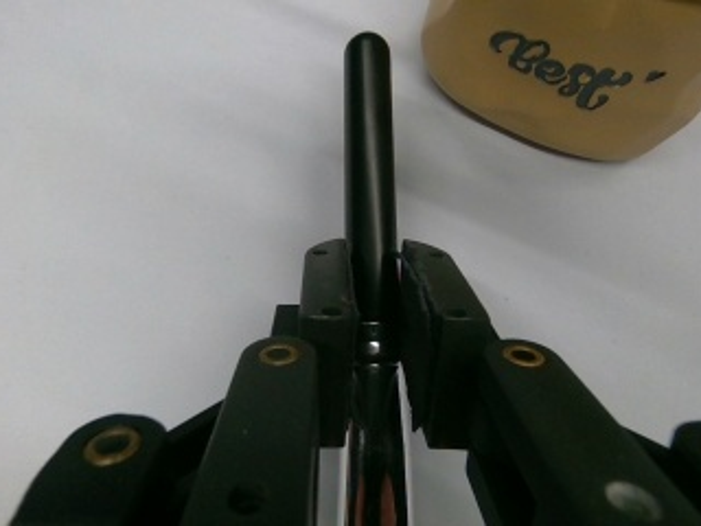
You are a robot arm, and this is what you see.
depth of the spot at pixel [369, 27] Approximately 16.5 cm.
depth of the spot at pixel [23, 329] Approximately 12.3 cm.
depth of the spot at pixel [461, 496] Approximately 10.8 cm.
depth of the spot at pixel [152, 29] Approximately 16.1 cm.
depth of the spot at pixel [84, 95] Approximately 15.0 cm.
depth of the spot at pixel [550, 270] Approximately 13.6 cm.
